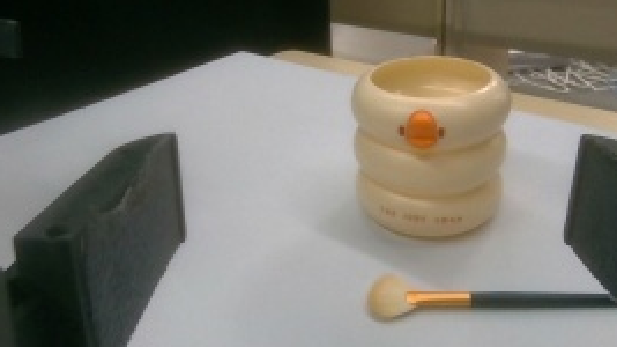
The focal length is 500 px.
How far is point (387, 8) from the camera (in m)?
2.290
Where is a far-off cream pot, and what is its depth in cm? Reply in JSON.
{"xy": [430, 100], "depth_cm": 29.1}
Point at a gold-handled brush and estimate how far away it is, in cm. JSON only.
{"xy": [394, 299], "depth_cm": 27.5}
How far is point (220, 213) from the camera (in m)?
0.375
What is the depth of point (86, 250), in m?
0.069
